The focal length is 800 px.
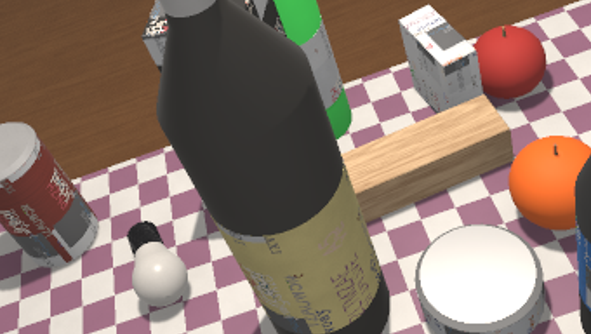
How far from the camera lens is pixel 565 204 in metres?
0.552

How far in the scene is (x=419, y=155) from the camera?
0.622 meters

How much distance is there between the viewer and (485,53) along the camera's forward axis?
2.151 feet

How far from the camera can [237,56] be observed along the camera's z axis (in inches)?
15.45

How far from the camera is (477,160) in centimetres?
63.1

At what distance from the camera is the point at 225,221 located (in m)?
0.466

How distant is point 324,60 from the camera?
65.2cm

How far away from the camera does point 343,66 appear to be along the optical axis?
6.560 ft
